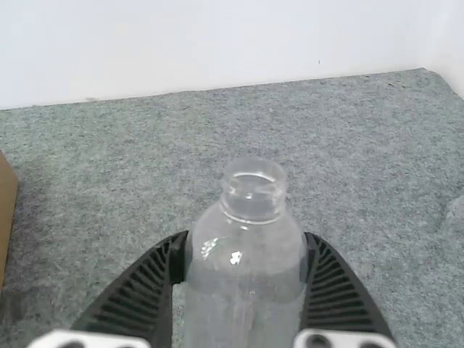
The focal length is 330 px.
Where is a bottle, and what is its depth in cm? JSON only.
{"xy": [247, 246], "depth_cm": 10.5}
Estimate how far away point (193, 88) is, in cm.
45.9
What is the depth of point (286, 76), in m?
0.481
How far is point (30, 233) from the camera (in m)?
0.288
